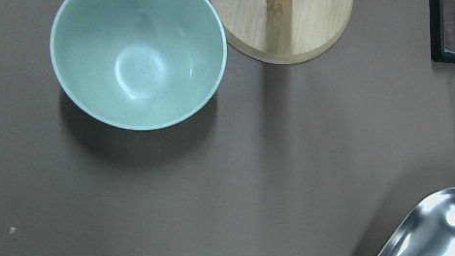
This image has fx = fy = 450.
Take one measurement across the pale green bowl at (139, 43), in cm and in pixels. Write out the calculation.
Real size ~ 13.3 cm
Edges: (50, 48), (225, 48)
Apparent size = 225 - 50 = 175 px
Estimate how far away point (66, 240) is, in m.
0.376
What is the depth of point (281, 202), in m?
0.413
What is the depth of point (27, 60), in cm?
38.9
